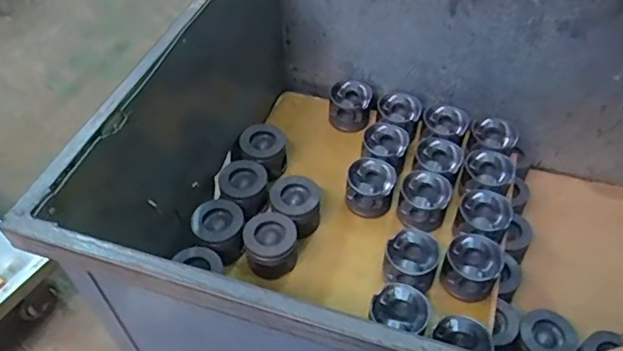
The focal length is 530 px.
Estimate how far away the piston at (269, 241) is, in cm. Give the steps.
Edges: (269, 211), (269, 279)
Real size ≈ 11.8 cm
Size in the image = 279 - 211 = 68 px
Depth = focal length × real size / size in the image = 530 × 11.8 / 68 = 92.0 cm
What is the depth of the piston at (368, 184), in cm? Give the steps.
Edges: (371, 157), (371, 218)
Real size ≈ 11.4 cm
Size in the image = 218 - 157 = 61 px
Depth = focal length × real size / size in the image = 530 × 11.4 / 61 = 99.0 cm
